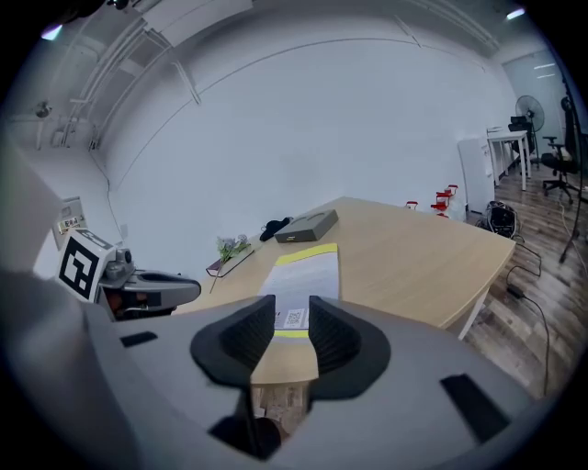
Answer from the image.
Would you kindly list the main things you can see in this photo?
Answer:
I can see a table with a flat grey box, a paper sheet and a small plant on it, plus gripper jaws, a marker cube, a standing fan and an office chair.
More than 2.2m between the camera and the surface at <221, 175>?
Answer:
No.
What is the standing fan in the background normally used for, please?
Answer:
Moving air to cool people
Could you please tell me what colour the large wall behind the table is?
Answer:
White
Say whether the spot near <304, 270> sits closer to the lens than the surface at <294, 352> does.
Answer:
No.
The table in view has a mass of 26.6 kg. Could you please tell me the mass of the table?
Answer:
The table has a mass of 26.6 kg.
